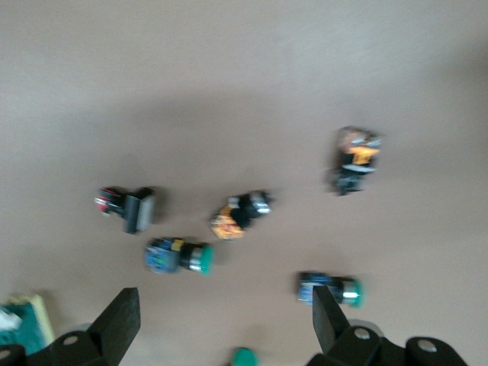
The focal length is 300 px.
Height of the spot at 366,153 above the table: 4cm.
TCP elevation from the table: 20cm.
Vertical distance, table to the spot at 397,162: 0cm.
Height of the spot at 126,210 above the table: 3cm.
